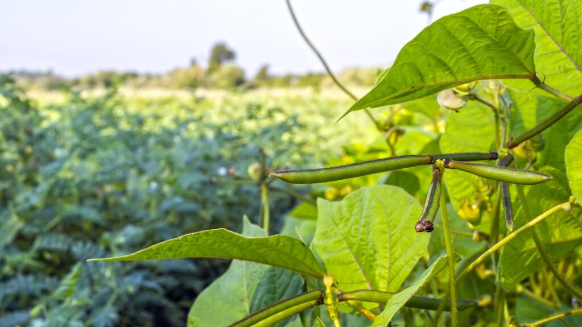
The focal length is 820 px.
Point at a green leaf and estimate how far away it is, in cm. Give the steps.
Position in the image: (234, 249)
Opposite edges: (91, 259), (314, 257)
Size in pixels = √((314 - 91)² + (259 - 257)²) = 223 px
True size ≈ 9.8 cm
Distance = focal length · true size / size in pixels = 820 · 9.8 / 223 = 36.0 cm
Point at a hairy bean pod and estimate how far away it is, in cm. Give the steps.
Position in the image: (354, 170)
Opposite edges: (273, 175), (433, 159)
Size in pixels = √((433 - 273)² + (175 - 159)²) = 161 px
True size ≈ 6.4 cm
Distance = focal length · true size / size in pixels = 820 · 6.4 / 161 = 32.6 cm
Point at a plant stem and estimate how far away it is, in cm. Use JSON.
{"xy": [450, 267], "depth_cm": 32.4}
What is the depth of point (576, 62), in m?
0.37
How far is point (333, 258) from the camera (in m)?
0.41
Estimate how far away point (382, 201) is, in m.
0.41
